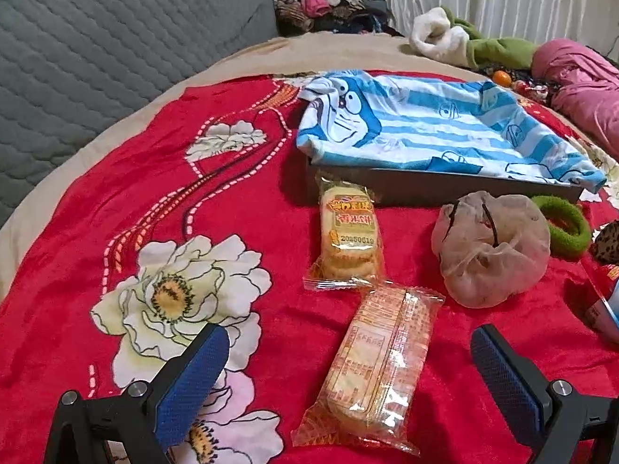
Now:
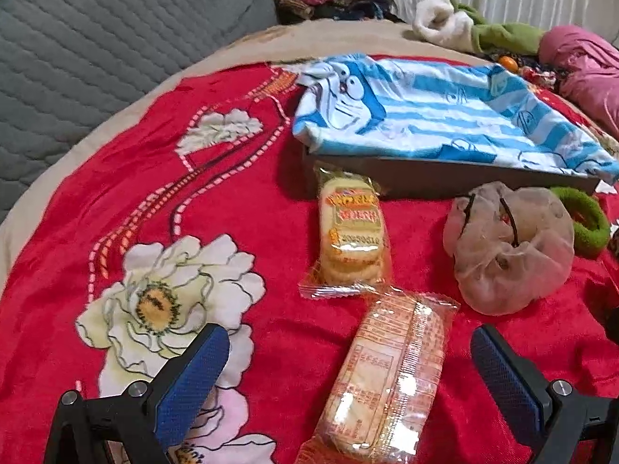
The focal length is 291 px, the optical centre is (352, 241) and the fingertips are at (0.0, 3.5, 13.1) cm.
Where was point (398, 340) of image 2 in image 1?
[389, 323]
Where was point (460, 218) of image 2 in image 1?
[446, 222]
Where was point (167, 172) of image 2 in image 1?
[178, 177]
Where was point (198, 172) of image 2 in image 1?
[207, 178]
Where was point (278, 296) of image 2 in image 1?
[283, 289]
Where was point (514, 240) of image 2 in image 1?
[494, 241]
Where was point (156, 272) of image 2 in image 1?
[171, 266]
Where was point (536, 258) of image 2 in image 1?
[514, 257]
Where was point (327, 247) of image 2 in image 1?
[327, 246]
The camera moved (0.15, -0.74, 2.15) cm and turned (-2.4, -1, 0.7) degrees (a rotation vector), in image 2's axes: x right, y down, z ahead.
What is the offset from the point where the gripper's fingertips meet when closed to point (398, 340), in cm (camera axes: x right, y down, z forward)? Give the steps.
Same point in image 1: (389, 323)
Lens distortion: small
With the camera's turn undone = (389, 323) rotated by (2.4, 1, -0.7) degrees = (395, 310)
Disparity in y = 310 - 340 = -30 px
Pixels from centre = 310 - 241 = 69 px
Depth = (focal length * move down - pixels from centre * move ahead) / disparity = (291 * (-0.74) - 69 * 2.15) / (-30) = (-215.34 - 148.35) / (-30) = -363.69 / (-30) = 12.1 cm
Right of the camera: about 2.0 cm
Down from the camera: about 4.3 cm
Offset = (right, down, depth) - fingertips = (2.0, 4.3, 12.1) - (0.0, 3.5, 13.1) = (2.0, 0.8, -1.0) cm
Between the fingers? maybe
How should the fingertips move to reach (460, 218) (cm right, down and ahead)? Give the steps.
Same point in image 1: (446, 222)
Lens distortion: too large to triangulate
Depth: about 16.9 cm
Right of the camera: about 6.6 cm
Down from the camera: about -1.4 cm
Offset = (right, down, depth) - fingertips = (6.6, -1.4, 16.9) - (0.0, 3.5, 13.1) = (6.6, -4.9, 3.8) cm
Between the fingers? no
